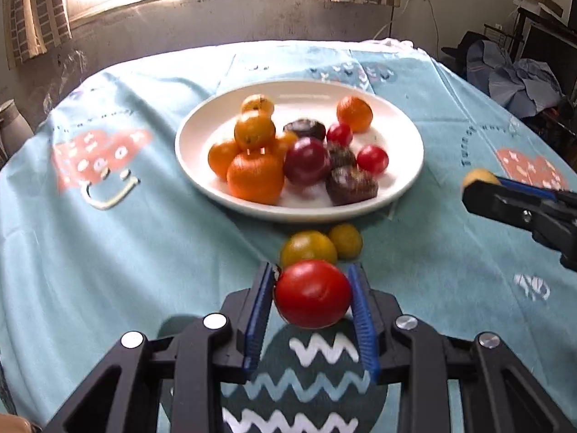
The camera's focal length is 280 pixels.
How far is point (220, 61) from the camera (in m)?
0.518
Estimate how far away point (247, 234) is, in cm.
21.5
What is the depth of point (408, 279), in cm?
19.7
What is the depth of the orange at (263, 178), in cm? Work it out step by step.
True size: about 4.6 cm
Edges: (227, 171), (284, 182)
Size in pixels = sqrt((284 - 227)^2 + (182 - 171)^2) = 58 px
Distance from the camera = focal length * true size / size in pixels = 280 * 4.6 / 58 = 22.2 cm
